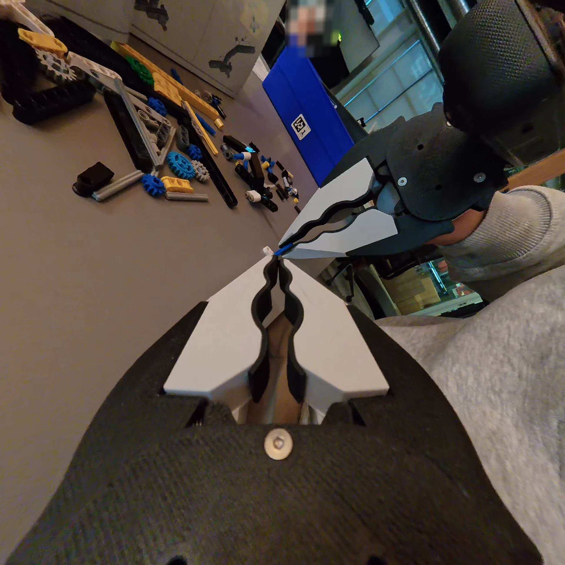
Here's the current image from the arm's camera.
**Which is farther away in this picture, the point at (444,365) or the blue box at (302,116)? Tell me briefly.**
The more distant is the blue box at (302,116).

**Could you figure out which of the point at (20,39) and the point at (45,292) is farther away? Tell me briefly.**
It would be the point at (20,39).

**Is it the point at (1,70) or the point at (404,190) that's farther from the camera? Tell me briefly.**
The more distant is the point at (404,190).

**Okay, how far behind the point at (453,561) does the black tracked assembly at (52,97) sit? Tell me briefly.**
The black tracked assembly at (52,97) is farther by 8.4cm.

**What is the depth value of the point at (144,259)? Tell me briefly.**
Depth: 13.0cm.

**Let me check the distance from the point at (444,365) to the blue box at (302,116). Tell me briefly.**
approx 53.3cm

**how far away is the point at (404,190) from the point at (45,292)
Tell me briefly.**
The distance is about 20.2cm.

